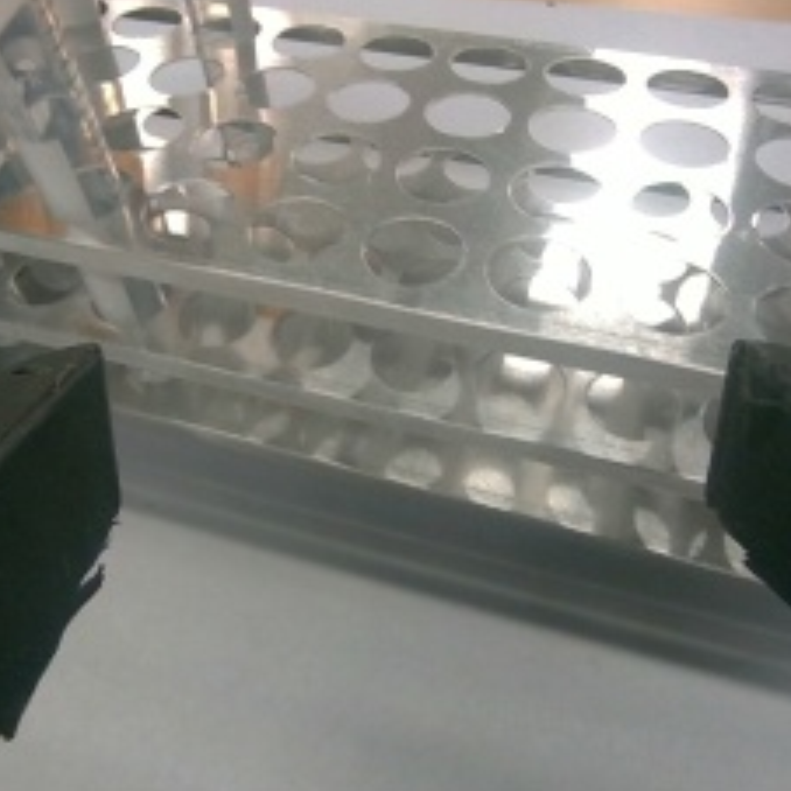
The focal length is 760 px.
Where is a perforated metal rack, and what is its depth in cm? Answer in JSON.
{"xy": [477, 229], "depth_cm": 14.4}
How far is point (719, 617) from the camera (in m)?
0.172
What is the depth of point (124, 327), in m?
0.168
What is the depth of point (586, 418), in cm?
14.9
